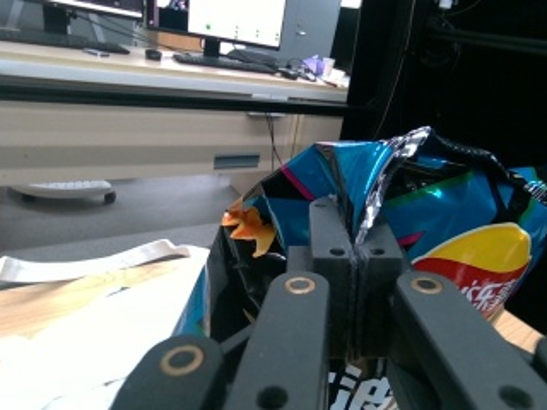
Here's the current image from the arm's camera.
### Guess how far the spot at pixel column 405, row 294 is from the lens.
6.8 centimetres

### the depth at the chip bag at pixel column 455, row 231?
12.0 centimetres

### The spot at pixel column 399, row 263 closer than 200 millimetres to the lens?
yes

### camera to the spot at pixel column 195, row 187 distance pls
216.0 centimetres

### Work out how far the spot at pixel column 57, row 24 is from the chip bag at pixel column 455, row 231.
173.1 centimetres

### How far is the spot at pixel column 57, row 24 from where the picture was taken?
145.1 centimetres

